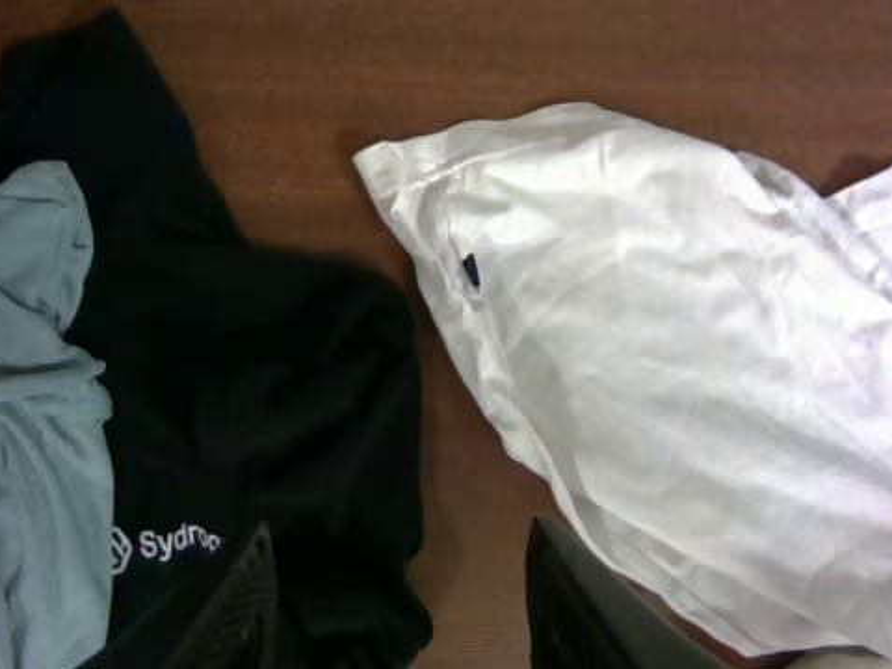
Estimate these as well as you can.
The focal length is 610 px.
(1) the white cloth at (751, 430) less than 21 cm from the end effector fingertips
Solution: No
